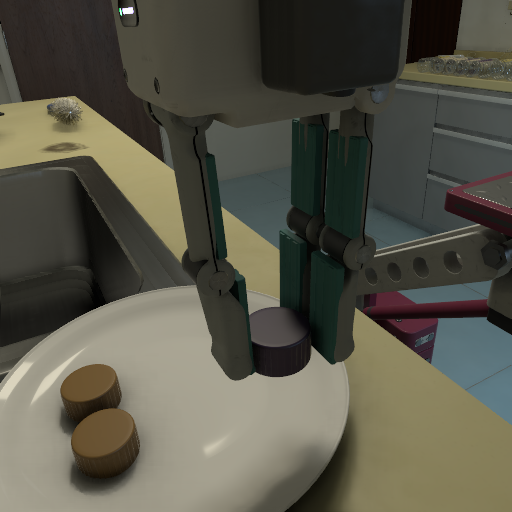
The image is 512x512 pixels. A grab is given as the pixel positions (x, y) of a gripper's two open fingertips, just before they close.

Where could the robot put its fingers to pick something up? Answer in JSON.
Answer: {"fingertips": [[50, 467], [158, 429]]}

